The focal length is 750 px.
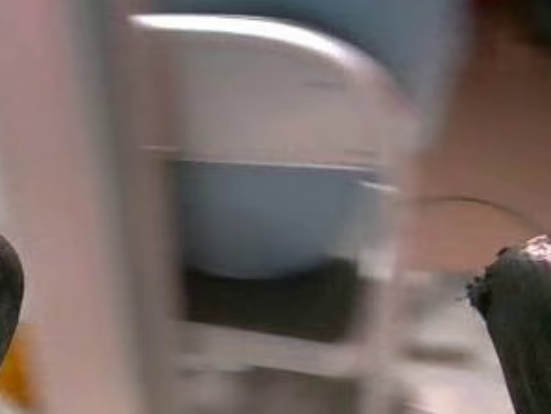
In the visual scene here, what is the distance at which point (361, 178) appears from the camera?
74.2 cm

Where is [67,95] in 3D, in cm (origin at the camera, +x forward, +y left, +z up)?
(52.2, 14.9, 8.0)

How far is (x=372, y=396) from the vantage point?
0.827 metres

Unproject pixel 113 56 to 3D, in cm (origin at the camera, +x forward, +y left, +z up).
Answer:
(51.6, 11.4, 10.5)

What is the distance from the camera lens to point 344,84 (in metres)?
0.633

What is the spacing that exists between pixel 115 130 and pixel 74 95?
3.9cm

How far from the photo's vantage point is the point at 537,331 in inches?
3.59

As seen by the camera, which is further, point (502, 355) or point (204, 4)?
point (204, 4)

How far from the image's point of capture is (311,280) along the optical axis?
2.875ft

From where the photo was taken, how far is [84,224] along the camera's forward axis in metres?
0.565

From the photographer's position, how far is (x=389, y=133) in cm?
67.2

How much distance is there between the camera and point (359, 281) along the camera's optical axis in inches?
34.23

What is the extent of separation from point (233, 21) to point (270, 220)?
259 millimetres

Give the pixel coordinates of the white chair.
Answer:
(287,163)

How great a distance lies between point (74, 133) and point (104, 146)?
24mm

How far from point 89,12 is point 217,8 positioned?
165mm
